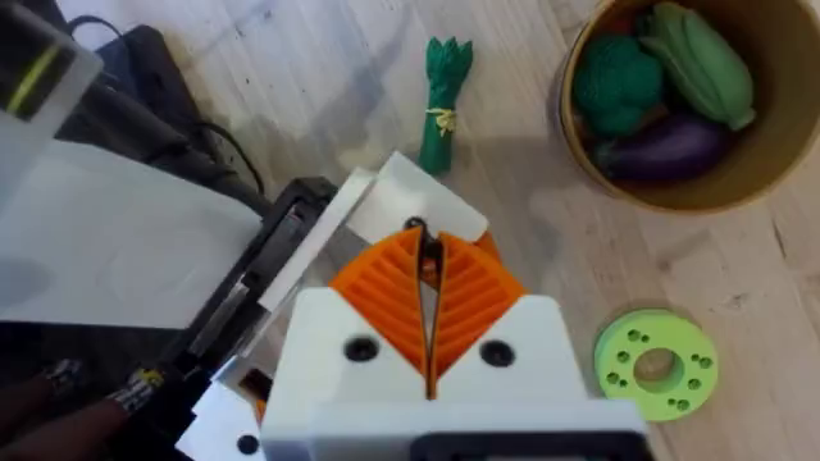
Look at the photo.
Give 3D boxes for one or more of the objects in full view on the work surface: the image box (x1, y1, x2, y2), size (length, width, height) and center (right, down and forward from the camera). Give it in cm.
1. lime green ring: [594, 309, 719, 421]; [9.1, 8.1, 2.0]; [19.0, 10.2, 36.9] cm

